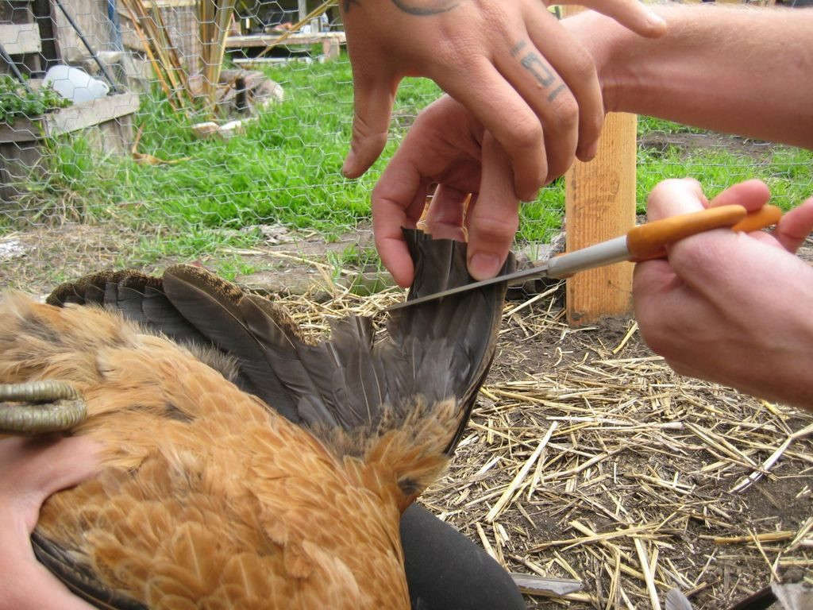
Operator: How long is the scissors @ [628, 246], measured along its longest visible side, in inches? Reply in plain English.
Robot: Based on the photo, the length of the scissors @ [628, 246] is estimated at 9.0 inches.
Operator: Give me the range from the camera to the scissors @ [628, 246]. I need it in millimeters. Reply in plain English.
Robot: The scissors @ [628, 246] lies at roughly 566 millimeters from the camera.
